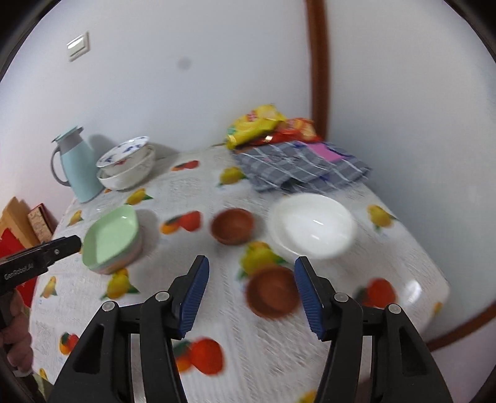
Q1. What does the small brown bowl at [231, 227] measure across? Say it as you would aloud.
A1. Seven centimetres

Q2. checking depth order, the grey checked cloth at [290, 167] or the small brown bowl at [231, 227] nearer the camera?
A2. The small brown bowl

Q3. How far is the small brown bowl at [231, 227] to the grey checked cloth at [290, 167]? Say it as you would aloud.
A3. Nineteen centimetres

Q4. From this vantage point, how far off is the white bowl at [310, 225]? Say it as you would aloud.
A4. Thirty centimetres

